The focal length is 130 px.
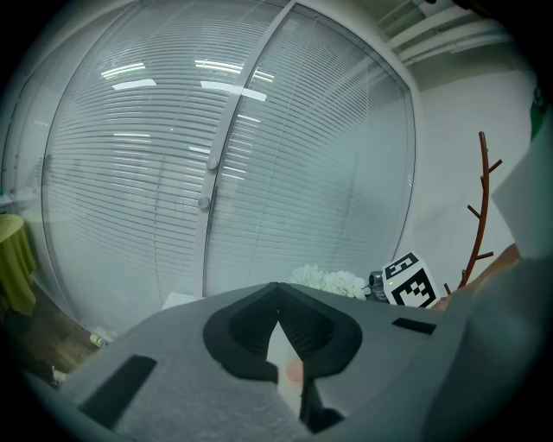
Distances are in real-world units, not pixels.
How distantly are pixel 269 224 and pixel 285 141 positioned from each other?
0.933 ft

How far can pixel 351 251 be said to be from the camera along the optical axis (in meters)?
0.574

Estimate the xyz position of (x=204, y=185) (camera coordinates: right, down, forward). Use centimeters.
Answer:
(-19.9, -9.6, 32.7)

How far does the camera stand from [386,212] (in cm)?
60.3

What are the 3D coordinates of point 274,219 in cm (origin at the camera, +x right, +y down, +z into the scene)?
(-0.8, 0.0, 43.4)

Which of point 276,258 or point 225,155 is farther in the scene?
point 276,258

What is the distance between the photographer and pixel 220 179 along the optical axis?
360 millimetres

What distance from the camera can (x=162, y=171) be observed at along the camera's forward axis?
29.7 cm

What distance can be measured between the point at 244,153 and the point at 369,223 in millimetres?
639

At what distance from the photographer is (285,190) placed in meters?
0.424

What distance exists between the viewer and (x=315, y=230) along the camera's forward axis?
489 mm

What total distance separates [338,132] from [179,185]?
0.591 meters

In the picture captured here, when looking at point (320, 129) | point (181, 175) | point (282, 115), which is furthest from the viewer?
point (320, 129)

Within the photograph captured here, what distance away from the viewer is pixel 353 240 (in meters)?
0.562

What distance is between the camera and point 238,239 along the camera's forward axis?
41.4cm

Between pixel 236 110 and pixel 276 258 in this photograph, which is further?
pixel 276 258

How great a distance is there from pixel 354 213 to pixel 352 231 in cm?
8.5
